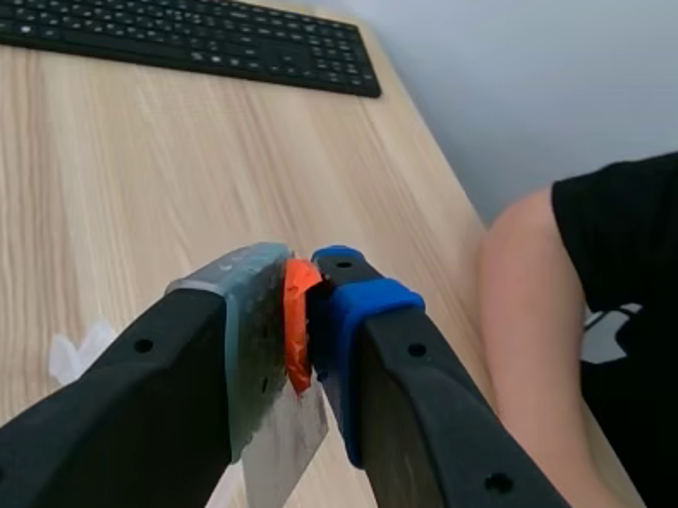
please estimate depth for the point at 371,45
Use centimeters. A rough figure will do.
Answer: 81 cm
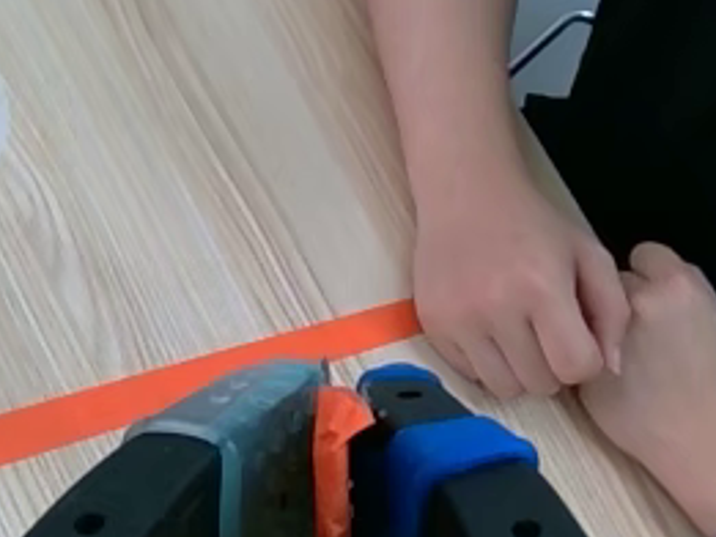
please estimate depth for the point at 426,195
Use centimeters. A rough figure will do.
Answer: 56 cm
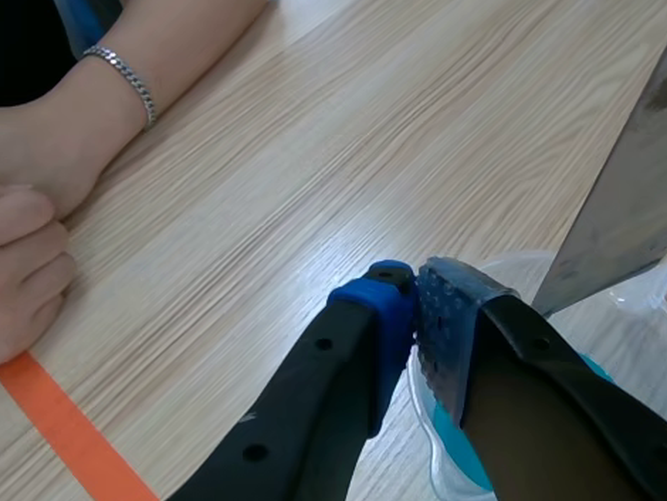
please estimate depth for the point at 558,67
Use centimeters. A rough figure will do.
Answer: 40 cm
